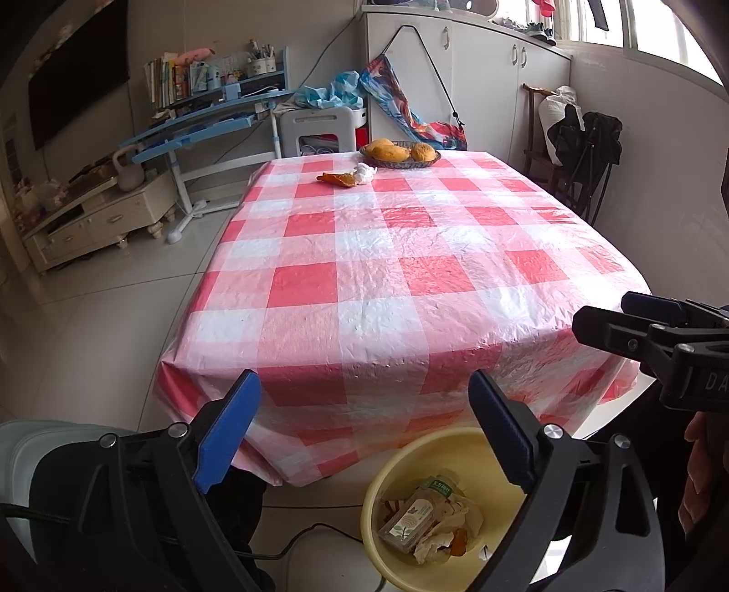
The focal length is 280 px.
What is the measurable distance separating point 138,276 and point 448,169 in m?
1.280

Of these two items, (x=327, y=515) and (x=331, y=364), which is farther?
(x=327, y=515)

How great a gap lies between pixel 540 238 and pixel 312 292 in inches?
10.14

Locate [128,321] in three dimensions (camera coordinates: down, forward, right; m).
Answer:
(0.094, 0.772, -0.870)

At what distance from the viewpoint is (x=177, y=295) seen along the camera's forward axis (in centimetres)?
86.5

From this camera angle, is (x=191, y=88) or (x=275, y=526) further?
(x=191, y=88)

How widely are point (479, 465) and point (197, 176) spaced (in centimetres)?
161.2

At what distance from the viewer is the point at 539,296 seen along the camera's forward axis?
8.04 inches

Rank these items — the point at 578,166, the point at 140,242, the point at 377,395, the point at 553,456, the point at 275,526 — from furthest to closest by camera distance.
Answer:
1. the point at 140,242
2. the point at 578,166
3. the point at 275,526
4. the point at 377,395
5. the point at 553,456

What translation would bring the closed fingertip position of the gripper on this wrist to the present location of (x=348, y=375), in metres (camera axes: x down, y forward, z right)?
(0.015, 0.042, -0.009)

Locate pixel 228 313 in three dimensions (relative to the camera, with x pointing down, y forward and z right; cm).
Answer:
(1.4, 19.9, -10.3)

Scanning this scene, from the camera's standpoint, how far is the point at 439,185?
385 mm

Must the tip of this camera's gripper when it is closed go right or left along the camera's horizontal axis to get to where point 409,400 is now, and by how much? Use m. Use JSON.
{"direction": "right", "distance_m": 0.037}

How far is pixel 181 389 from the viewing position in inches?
6.83

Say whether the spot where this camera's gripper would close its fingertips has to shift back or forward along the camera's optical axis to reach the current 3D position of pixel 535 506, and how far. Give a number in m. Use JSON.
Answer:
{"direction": "back", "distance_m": 0.091}

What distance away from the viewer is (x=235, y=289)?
22.1cm

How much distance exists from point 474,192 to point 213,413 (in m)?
0.408

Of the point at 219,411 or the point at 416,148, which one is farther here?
the point at 416,148

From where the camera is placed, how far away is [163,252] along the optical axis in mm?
1091

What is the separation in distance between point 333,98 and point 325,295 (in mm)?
1137

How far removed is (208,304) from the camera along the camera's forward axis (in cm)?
20.7

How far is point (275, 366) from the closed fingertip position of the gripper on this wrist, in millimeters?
68

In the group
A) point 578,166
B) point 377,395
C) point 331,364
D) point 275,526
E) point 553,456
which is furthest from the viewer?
point 578,166

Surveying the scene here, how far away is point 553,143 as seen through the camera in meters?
0.889

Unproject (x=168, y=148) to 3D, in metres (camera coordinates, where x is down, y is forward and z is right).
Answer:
(-0.568, 0.775, -0.745)

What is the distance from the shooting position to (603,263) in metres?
0.233

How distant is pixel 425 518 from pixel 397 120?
1.345 metres
